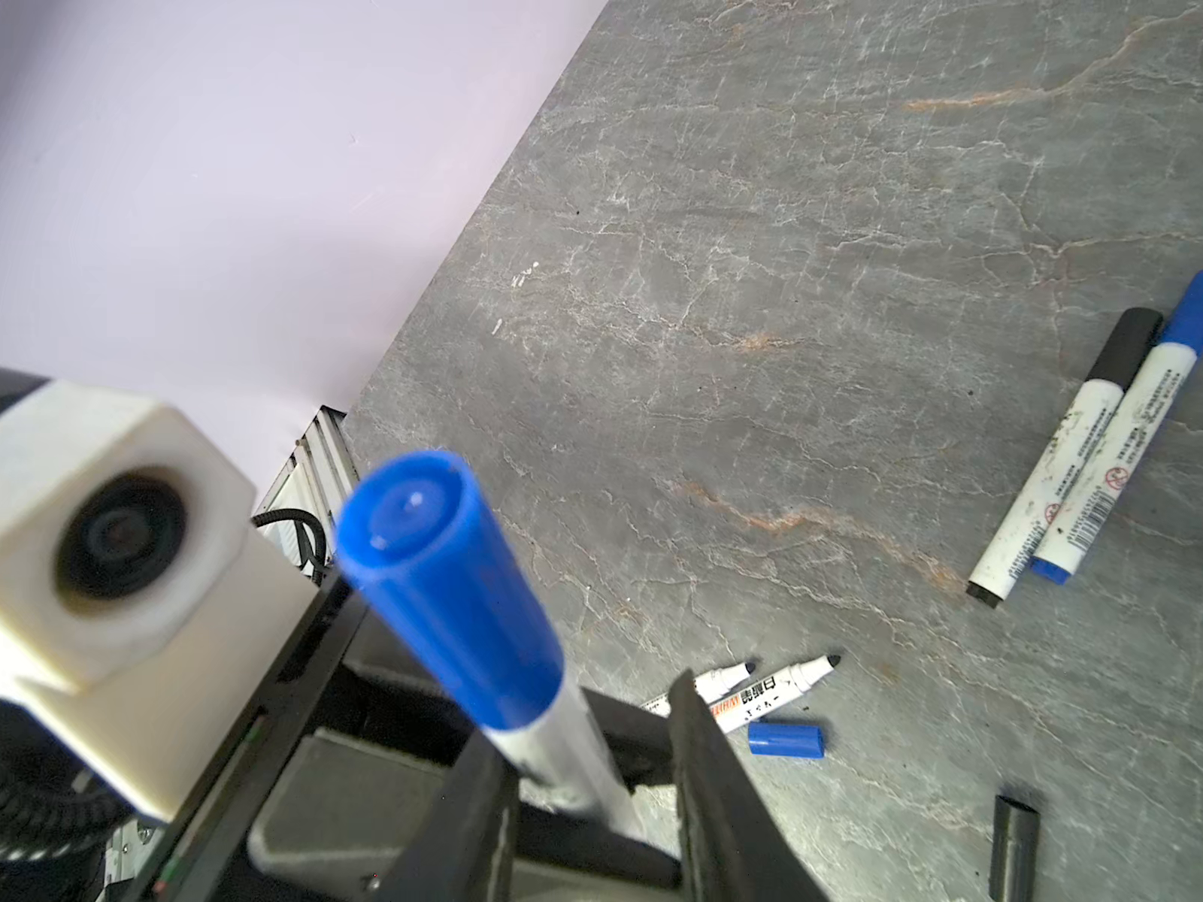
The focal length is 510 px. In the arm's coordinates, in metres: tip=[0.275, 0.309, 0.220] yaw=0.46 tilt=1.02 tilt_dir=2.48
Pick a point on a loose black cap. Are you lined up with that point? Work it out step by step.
Loose black cap: pixel (1013, 848)
Where the gripper would land if lowered straight down: (633, 716)
Gap right in the image ≈ 0.059 m
Gap up in the image ≈ -0.053 m
Image right, in the arm's axes = (cos(yaw), sin(yaw)) = (cos(0.46), sin(0.46)) = (0.896, 0.444)
Image up, in the arm's axes = (-sin(yaw), cos(yaw)) = (-0.444, 0.896)
Move = gap right * image right + gap up * image up = 0.059 * (0.896, 0.444) + (-0.053) * (-0.444, 0.896) = (0.076, -0.021) m
New position = tip + move = (0.275, 0.309) + (0.076, -0.021) = (0.351, 0.288) m
Distance to move = sqrt(0.076^2 + (-0.021)^2) = 0.079 m
Lined up (within 0.02 m)? 0.079 >= 0.02, so no
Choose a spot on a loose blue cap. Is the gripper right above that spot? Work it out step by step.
Loose blue cap: pixel (786, 739)
Where the gripper would land if lowered straight down: (633, 716)
Gap right in the image ≈ -0.024 m (measured parallel to the ground, though from here the point appears right of the landing spot)
Gap up in the image ≈ -0.023 m
Image right, in the arm's axes = (cos(yaw), sin(yaw)) = (cos(0.46), sin(0.46)) = (0.896, 0.444)
Image up, in the arm's axes = (-sin(yaw), cos(yaw)) = (-0.444, 0.896)
Move = gap right * image right + gap up * image up = -0.024 * (0.896, 0.444) + (-0.023) * (-0.444, 0.896) = (-0.011, -0.031) m
New position = tip + move = (0.275, 0.309) + (-0.011, -0.031) = (0.264, 0.278) m
Distance to move = sqrt((-0.011)^2 + (-0.031)^2) = 0.033 m
Lined up (within 0.02 m)? 0.033 >= 0.02, so no
